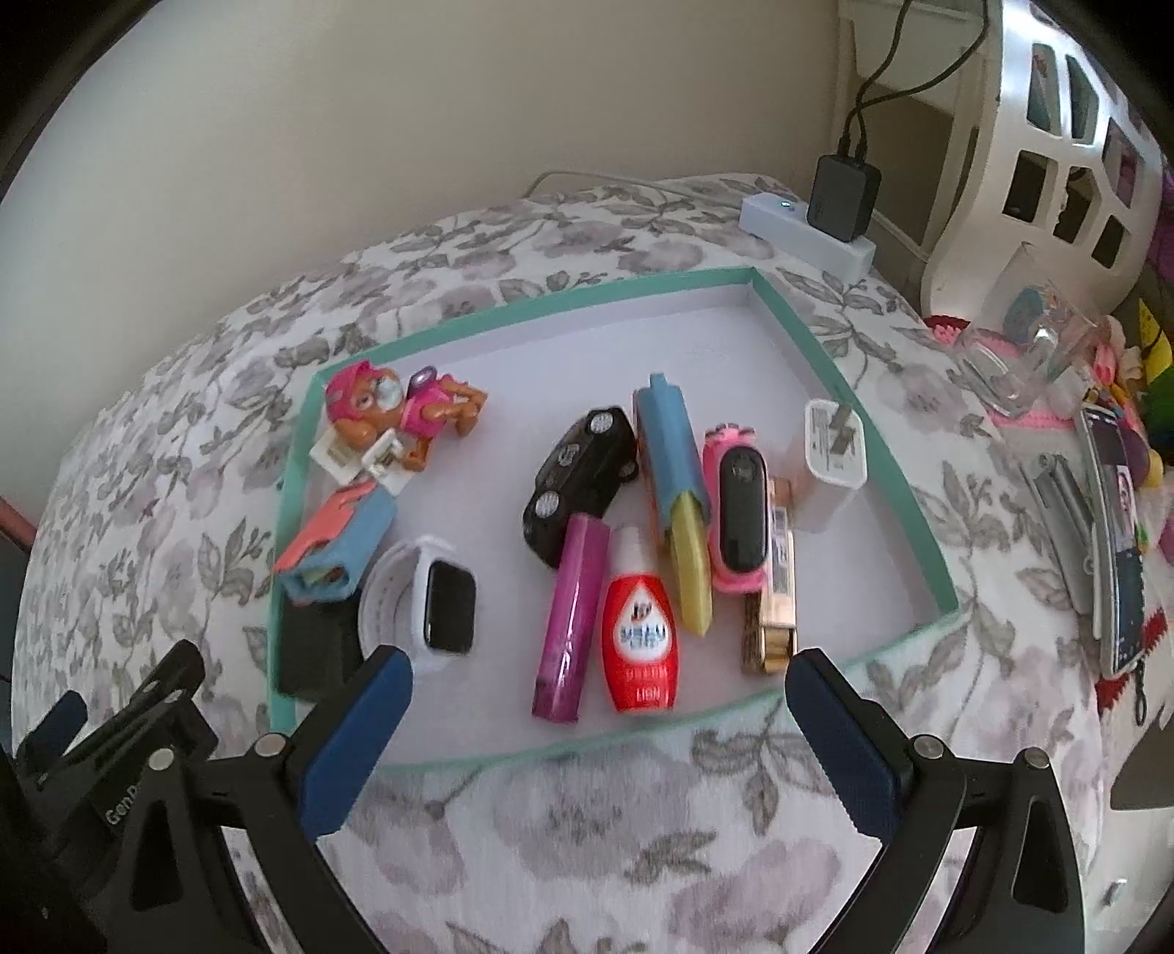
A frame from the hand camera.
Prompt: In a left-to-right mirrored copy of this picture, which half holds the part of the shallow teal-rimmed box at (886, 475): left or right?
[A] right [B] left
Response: [B]

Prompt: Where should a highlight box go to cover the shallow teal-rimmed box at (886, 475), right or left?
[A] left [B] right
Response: [B]

